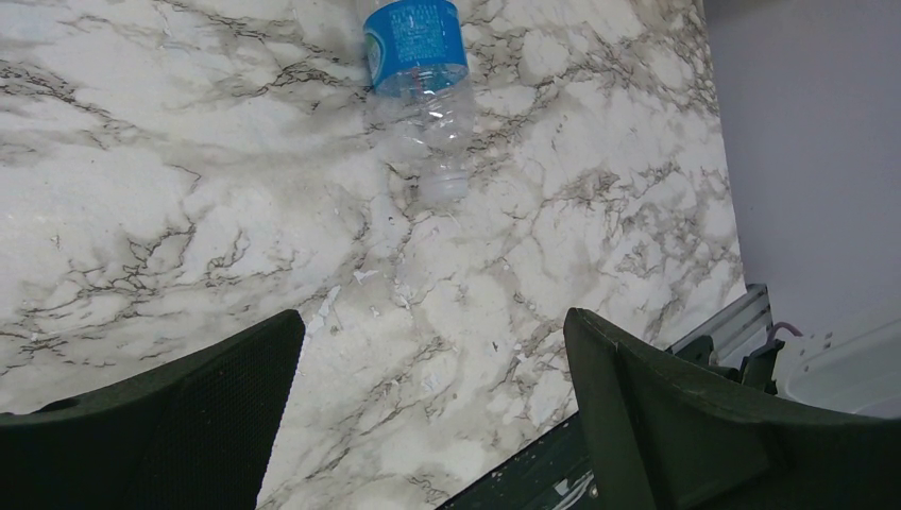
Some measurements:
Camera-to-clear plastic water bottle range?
279 mm.
